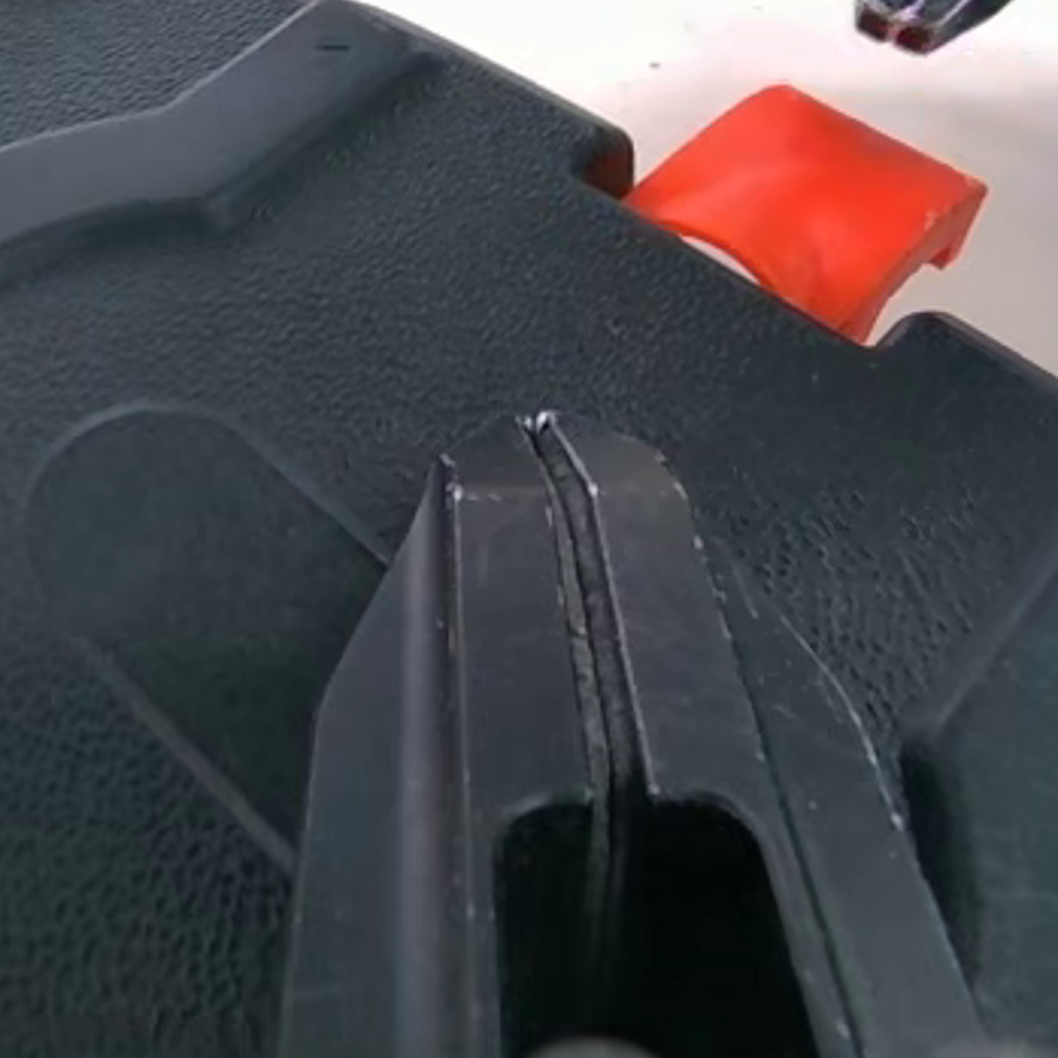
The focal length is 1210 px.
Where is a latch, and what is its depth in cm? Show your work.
Pixel: (804, 213)
Opposite edges: (701, 132), (925, 266)
Size in the image = √((925 - 701)² + (266 - 132)²) = 261 px
True size ≈ 2.8 cm
Depth = focal length × true size / size in the image = 1210 × 2.8 / 261 = 13.0 cm
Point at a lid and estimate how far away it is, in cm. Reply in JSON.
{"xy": [80, 365], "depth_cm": 11.1}
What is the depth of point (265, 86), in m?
0.13
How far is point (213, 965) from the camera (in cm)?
7.9
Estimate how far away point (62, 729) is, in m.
0.09
